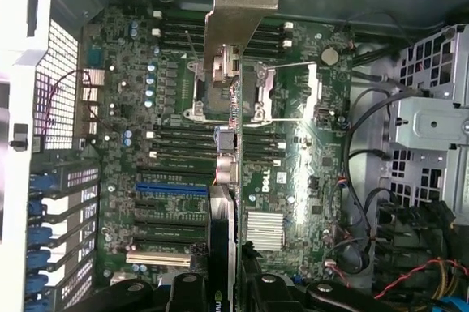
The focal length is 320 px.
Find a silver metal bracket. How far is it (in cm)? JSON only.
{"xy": [428, 122], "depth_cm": 29.8}
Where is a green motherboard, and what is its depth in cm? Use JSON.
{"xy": [156, 149], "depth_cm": 36.6}
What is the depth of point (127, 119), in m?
0.37
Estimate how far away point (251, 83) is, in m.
0.37
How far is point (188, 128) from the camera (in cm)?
37.0
